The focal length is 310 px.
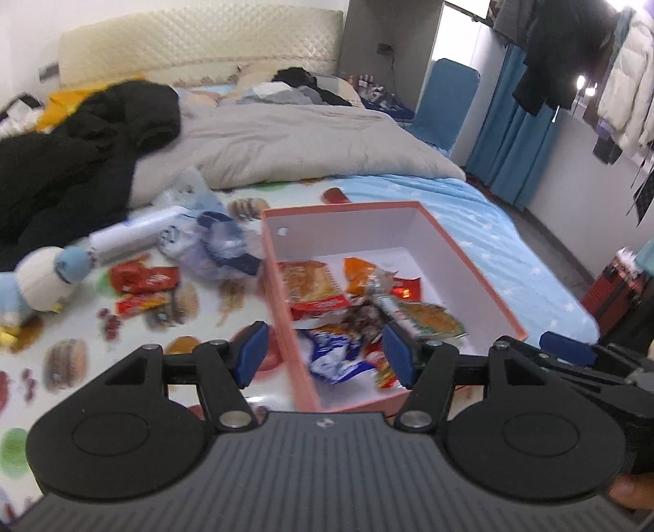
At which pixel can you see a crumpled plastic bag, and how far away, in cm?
(216, 245), 46.3 cm

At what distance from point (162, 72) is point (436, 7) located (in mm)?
1654

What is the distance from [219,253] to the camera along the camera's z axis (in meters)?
0.459

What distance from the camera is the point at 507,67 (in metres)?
1.630

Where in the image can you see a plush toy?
(36, 282)

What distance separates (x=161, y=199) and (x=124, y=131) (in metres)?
0.257

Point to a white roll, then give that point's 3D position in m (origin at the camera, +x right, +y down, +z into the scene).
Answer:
(135, 233), at (-0.359, -0.045, 0.494)

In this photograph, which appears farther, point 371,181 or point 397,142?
point 397,142

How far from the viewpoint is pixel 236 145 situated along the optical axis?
2.369ft

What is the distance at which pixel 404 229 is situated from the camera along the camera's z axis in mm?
603

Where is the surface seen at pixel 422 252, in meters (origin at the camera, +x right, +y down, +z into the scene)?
(0.185, -0.010, 0.578)

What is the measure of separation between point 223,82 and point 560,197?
2410 millimetres

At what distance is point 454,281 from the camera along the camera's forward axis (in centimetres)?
49.2

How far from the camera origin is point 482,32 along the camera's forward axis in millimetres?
1423

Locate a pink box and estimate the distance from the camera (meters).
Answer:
[482, 282], 0.425 meters

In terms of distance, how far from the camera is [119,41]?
1.089 meters

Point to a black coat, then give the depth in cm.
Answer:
(82,155), 49.7 cm

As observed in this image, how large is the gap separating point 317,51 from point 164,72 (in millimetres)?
953

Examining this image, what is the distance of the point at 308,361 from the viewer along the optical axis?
0.406 meters

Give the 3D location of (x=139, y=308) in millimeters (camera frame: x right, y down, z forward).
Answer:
(-307, 84, 430)

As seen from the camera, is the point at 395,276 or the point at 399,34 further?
the point at 399,34

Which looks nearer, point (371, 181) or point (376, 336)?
point (376, 336)
